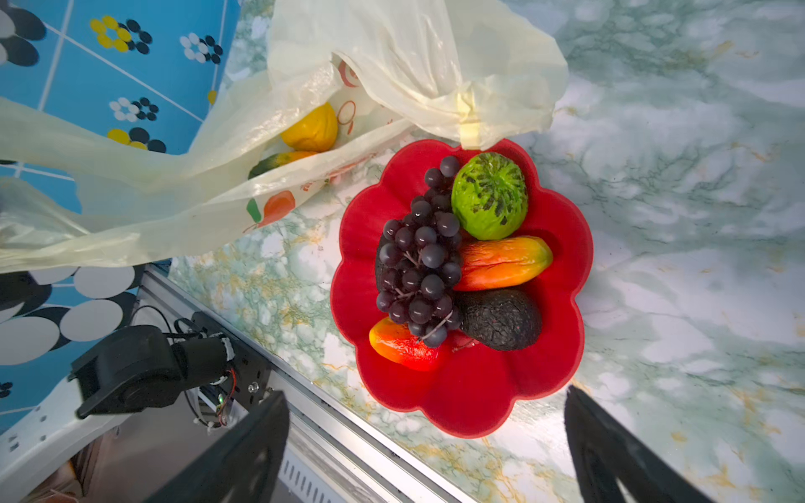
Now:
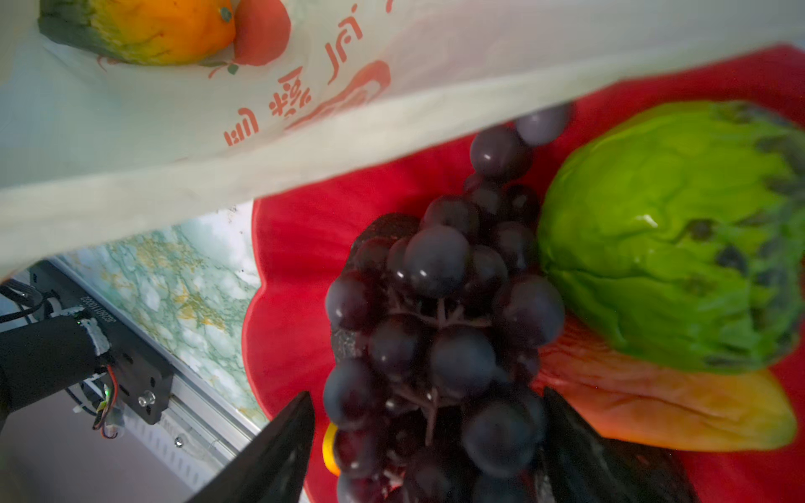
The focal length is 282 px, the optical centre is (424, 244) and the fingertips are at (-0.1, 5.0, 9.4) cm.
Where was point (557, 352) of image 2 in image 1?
[464, 254]
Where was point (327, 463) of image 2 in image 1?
[373, 344]
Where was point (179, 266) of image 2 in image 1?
[286, 291]
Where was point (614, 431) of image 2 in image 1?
[493, 284]
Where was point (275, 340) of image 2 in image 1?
[345, 291]
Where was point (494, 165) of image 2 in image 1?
[433, 181]
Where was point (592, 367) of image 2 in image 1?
[477, 257]
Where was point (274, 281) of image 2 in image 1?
[347, 257]
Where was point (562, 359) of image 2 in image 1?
[466, 257]
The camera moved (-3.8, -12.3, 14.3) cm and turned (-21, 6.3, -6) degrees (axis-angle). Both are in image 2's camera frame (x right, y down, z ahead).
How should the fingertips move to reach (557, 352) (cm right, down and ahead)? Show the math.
Same point in image 1: (464, 254)
Lens distortion: small
Without the rotation = (464, 254) rotated by (21, -6.3, 6) degrees = (438, 150)
Disparity in y = 150 − 352 = -202 px
Pixels from centre = 150 − 244 = -94 px
Depth = (focal length × move down − pixels from centre × move ahead) / disparity = (282 × (-12.3) − (-94) × 14.3) / (-202) = (-3468.6 − (-1344.2)) / (-202) = -2124.4 / (-202) = 10.5 cm
Right of the camera ≈ 4.9 cm
Down from the camera ≈ 3.8 cm
Offset = (right, down, depth) − fingertips = (4.9, 3.8, 10.5) − (-0.1, 5.0, 9.4) = (5.0, -1.2, 1.1) cm
Between the fingers? no
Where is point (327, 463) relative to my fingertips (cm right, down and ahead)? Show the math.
Same point in image 1: (373, 344)
Lens distortion: small
Without the rotation = (373, 344) rotated by (21, -6.3, 6) degrees = (339, 231)
Disparity in y = 231 − 463 = -232 px
Pixels from centre = 231 − 244 = -13 px
Depth = (focal length × move down − pixels from centre × move ahead) / disparity = (282 × (-12.3) − (-13) × 14.3) / (-232) = (-3468.6 − (-185.9)) / (-232) = -3282.7 / (-232) = 14.1 cm
Right of the camera ≈ -4.9 cm
Down from the camera ≈ 10.3 cm
Offset = (right, down, depth) − fingertips = (-4.9, 10.3, 14.1) − (-0.1, 5.0, 9.4) = (-4.8, 5.3, 4.7) cm
Between the fingers? no
